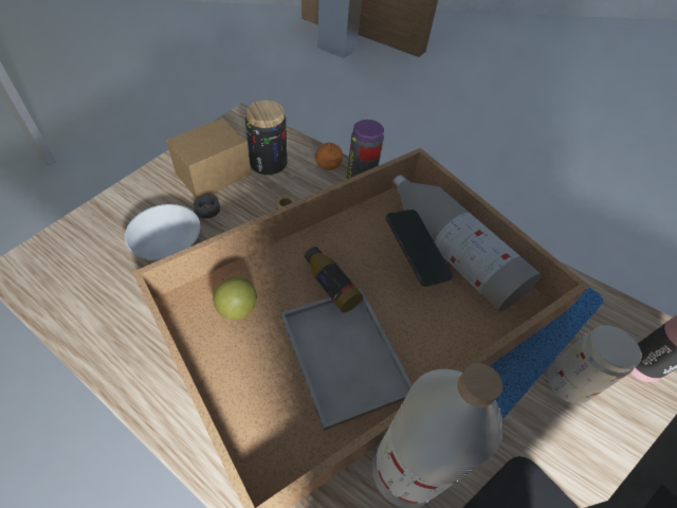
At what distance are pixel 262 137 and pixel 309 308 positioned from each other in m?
0.359

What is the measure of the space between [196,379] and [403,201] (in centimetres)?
48.4

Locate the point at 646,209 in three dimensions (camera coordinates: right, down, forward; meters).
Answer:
(1.473, -0.217, 2.186)

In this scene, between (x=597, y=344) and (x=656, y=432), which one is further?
(x=656, y=432)

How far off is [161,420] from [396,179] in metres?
0.589

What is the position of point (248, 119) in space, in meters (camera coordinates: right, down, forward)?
(-0.177, -0.264, 0.836)

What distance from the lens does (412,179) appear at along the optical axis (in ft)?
3.111

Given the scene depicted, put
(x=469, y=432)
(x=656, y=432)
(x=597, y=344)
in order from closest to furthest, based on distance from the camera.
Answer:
(x=469, y=432)
(x=597, y=344)
(x=656, y=432)

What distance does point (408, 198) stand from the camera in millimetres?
818

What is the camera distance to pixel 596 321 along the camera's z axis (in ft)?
2.504

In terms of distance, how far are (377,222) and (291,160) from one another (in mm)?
256

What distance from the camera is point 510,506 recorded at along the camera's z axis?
567 millimetres

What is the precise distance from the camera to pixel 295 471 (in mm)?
574

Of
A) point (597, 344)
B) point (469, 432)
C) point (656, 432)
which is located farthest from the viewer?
point (656, 432)

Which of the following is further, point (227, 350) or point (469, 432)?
point (227, 350)

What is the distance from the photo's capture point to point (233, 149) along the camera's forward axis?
2.775 ft

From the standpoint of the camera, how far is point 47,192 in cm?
197.5

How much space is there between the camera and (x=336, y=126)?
2438 mm

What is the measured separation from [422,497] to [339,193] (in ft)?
1.697

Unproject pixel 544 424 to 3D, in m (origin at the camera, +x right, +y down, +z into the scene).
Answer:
(0.295, 0.245, 0.646)

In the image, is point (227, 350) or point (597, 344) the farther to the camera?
point (227, 350)

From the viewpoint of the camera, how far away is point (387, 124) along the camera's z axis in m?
2.480

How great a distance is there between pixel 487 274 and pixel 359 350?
0.789 ft
